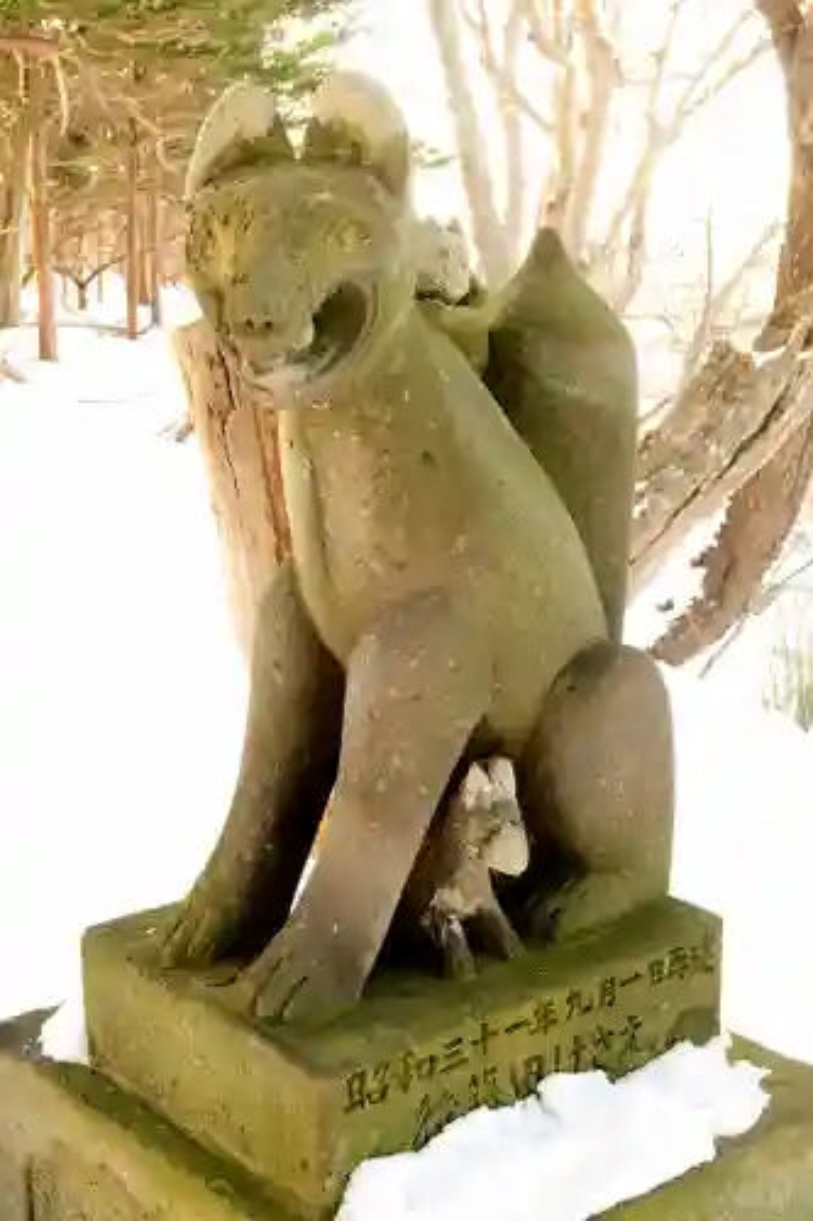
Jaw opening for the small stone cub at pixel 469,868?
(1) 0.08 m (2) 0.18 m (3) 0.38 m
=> (1) 0.08 m
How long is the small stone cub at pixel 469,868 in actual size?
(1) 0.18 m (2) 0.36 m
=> (1) 0.18 m
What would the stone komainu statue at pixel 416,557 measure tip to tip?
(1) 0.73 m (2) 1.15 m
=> (1) 0.73 m
